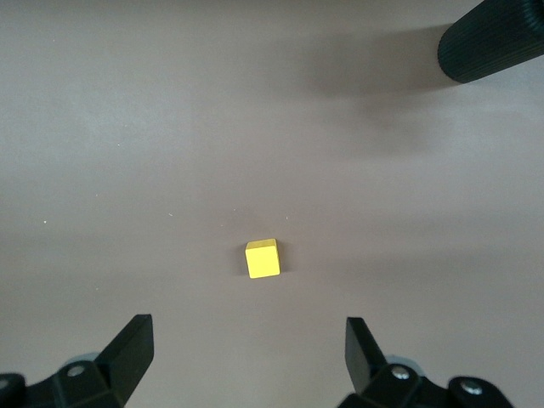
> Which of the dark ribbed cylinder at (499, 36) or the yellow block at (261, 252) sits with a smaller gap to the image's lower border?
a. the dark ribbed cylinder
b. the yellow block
b. the yellow block
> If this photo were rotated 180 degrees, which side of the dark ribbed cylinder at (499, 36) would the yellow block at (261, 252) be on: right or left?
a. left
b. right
b. right
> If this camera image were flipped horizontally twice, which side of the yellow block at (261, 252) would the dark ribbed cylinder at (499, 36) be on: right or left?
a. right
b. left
a. right
